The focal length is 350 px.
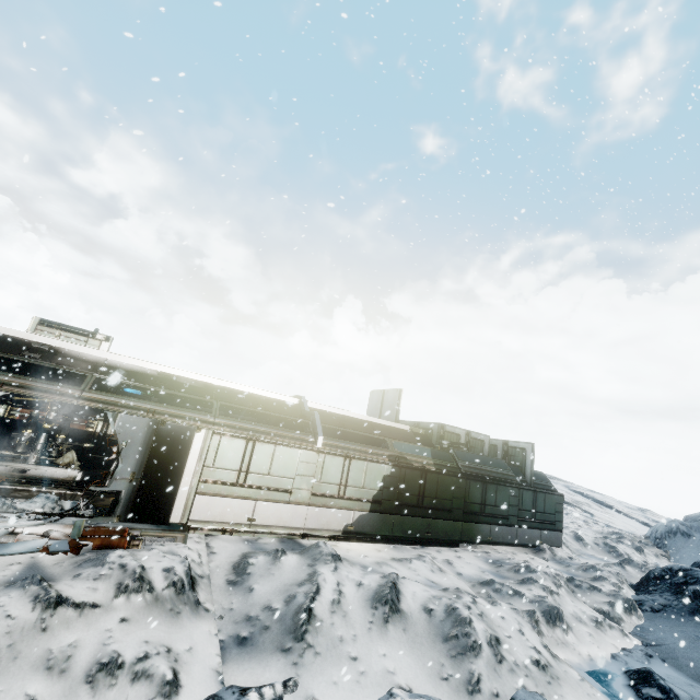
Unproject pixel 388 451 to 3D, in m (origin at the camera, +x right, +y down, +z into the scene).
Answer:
(1.59, 4.15, 14.36)

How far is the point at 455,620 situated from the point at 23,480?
1508 centimetres

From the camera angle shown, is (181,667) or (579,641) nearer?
(181,667)

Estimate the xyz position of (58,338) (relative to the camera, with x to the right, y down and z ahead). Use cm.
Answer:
(-1145, -45, 1375)

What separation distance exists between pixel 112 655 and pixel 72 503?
5.76 metres

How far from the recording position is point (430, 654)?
7.37m

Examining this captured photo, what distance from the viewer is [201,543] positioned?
31.8 ft

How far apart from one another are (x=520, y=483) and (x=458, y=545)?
5.04 meters

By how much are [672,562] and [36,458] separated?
36.5 metres

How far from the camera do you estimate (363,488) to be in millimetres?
12859

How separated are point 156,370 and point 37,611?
826cm

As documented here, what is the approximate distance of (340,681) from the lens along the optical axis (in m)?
6.21

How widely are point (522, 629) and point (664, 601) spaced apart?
934 cm

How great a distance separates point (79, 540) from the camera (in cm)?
793

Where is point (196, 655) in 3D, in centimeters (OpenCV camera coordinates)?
(-265, 527, 604)

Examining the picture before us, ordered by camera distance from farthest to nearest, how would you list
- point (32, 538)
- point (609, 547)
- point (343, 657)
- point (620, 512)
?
point (620, 512) > point (609, 547) > point (32, 538) > point (343, 657)

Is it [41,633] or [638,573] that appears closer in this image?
[41,633]

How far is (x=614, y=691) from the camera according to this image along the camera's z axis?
838cm

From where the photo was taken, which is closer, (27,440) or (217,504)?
(217,504)

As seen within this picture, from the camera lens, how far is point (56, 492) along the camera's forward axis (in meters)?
12.1

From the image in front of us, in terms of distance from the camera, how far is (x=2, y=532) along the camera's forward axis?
7.22 m

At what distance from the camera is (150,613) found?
20.9ft

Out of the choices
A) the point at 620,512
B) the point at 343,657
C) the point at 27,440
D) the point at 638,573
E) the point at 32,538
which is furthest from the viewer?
the point at 620,512
